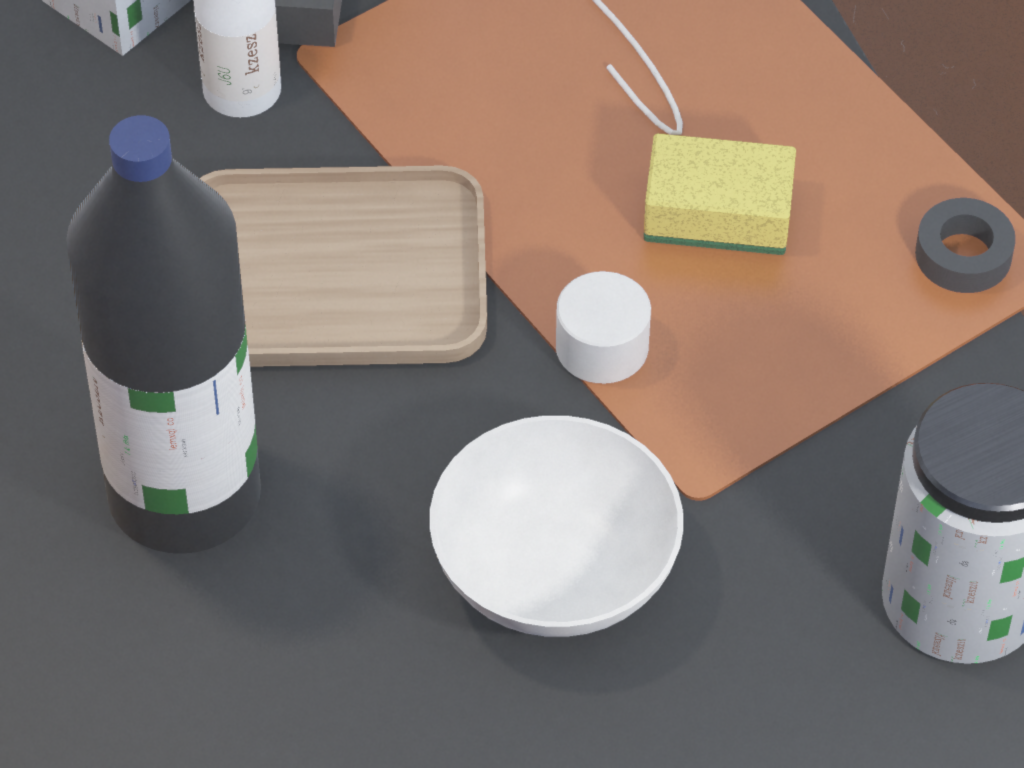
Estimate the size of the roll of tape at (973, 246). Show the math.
Real span ≈ 5.7 cm
Edges: (917, 235), (1012, 254)
Span in the image = √((1012 - 917)² + (254 - 235)²) = 97 px
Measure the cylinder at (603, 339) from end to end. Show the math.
Real span ≈ 6.4 cm
Edges: (603, 272), (603, 382)
Span in the image = 382 - 272 = 110 px
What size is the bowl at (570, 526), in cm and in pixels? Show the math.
Real span ≈ 13.9 cm
Edges: (430, 526), (682, 526)
Span in the image = 682 - 430 = 252 px
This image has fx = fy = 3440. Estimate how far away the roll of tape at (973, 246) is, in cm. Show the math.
Depth = focal length · real span / span in the image = 3440 · 5.7 / 97 = 202.1 cm
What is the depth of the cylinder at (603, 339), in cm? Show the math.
Depth = focal length · real span / span in the image = 3440 · 6.4 / 110 = 200.1 cm
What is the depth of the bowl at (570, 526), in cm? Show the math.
Depth = focal length · real span / span in the image = 3440 · 13.9 / 252 = 189.7 cm
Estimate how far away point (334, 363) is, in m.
2.014
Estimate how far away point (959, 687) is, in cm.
189.2
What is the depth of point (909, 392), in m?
2.009
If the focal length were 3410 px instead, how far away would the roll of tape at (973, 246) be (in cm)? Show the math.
Depth = focal length · real span / span in the image = 3410 · 5.7 / 97 = 200.4 cm
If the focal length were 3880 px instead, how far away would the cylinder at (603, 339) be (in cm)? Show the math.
Depth = focal length · real span / span in the image = 3880 · 6.4 / 110 = 225.7 cm
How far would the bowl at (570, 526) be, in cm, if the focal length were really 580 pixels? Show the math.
Depth = focal length · real span / span in the image = 580 · 13.9 / 252 = 32.0 cm
